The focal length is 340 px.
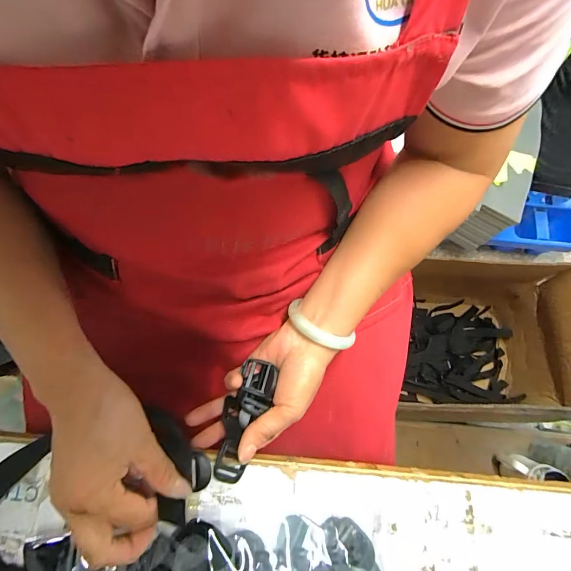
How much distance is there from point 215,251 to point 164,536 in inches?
9.54

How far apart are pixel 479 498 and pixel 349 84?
1.122ft

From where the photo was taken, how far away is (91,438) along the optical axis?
235 millimetres

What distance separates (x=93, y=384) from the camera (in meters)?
0.251

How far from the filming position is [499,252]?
114.2cm

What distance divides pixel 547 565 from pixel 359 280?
287 mm

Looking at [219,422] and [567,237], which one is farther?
[567,237]

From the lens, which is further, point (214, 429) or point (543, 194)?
point (543, 194)

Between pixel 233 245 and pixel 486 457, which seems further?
pixel 486 457

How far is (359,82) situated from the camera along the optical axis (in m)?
0.160

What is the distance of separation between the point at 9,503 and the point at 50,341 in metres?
0.159

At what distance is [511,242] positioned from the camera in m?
1.084

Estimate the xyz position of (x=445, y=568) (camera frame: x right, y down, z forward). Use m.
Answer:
(0.134, 0.237, 0.283)

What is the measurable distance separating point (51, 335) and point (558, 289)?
0.989 meters

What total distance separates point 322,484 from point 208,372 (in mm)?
179

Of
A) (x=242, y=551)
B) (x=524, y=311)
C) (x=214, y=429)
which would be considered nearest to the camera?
(x=242, y=551)

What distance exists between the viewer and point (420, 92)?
189 mm

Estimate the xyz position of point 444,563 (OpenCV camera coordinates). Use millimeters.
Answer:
(134, 234, 284)

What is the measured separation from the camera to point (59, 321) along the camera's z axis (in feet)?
0.887

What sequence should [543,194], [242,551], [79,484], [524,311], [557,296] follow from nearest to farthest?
[79,484], [242,551], [557,296], [524,311], [543,194]

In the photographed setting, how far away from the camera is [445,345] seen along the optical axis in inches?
38.82

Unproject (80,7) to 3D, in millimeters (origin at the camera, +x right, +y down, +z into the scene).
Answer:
(-85, -115, 140)

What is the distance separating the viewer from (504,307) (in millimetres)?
1009
